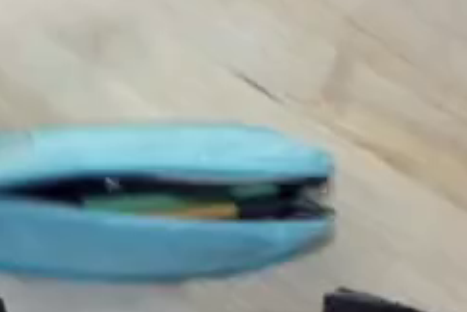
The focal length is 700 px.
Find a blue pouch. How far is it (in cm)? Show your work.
Location: (135, 203)
Edge pixels: (111, 126), (111, 280)
Size in pixels = 280 − 126 = 154 px
Physical size ≈ 8.9 cm
Distance from the camera = focal length × physical size / size in pixels = 700 × 8.9 / 154 = 40.5 cm
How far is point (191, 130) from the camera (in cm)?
41.2
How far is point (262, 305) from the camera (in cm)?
42.6
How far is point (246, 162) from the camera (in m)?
0.367
